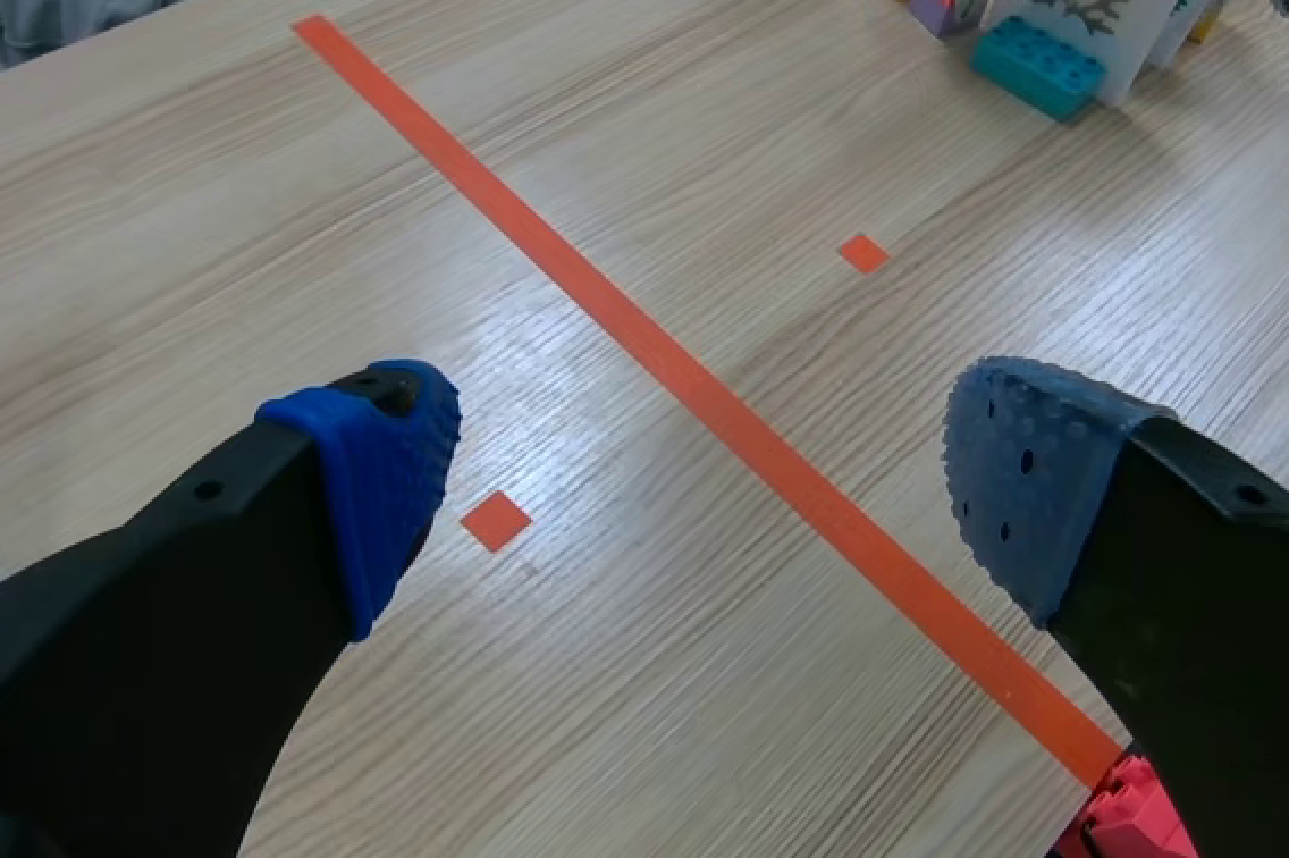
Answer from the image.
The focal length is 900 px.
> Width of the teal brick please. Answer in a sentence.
A gripper closing on the teal brick needs an opening of about 39 millimeters.
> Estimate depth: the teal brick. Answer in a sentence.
The camera is separated from the teal brick by 493 millimeters.
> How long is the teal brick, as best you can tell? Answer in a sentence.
Tip to tip, the teal brick measures about 69 millimeters.
